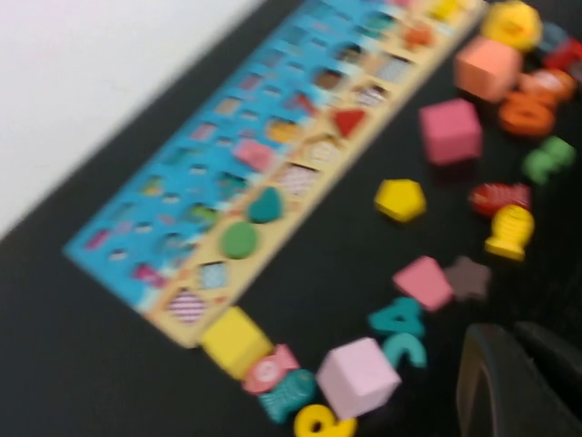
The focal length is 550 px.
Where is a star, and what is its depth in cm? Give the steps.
Pixel: (470, 278)
Endpoints: (467, 257), (467, 299)
Size in the image = 299 − 257 = 42 px
Actual size ≈ 3.4 cm
Depth = focal length × actual size / size in the image = 550 × 3.4 / 42 = 44.5 cm
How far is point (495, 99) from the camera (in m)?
0.51
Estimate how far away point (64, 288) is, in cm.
53.3
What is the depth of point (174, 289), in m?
0.49
